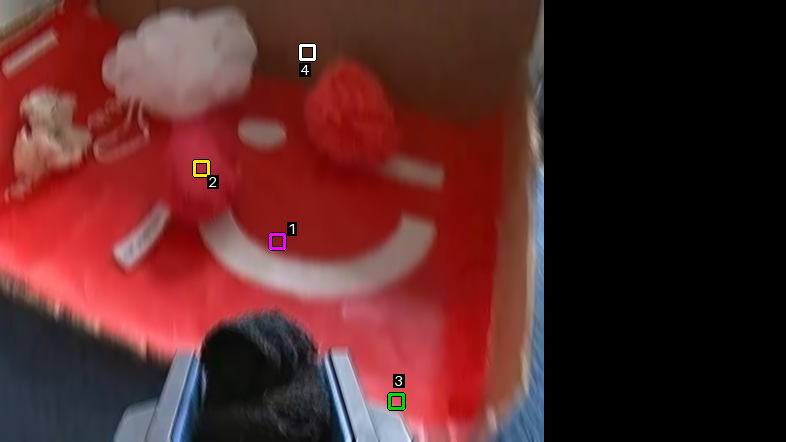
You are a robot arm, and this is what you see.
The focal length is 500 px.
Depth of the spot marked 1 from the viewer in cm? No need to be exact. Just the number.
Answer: 27
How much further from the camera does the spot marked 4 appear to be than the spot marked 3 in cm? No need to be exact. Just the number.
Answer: 17
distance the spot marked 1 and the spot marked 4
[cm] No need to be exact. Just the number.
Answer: 17
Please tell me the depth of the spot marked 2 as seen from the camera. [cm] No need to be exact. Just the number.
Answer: 26
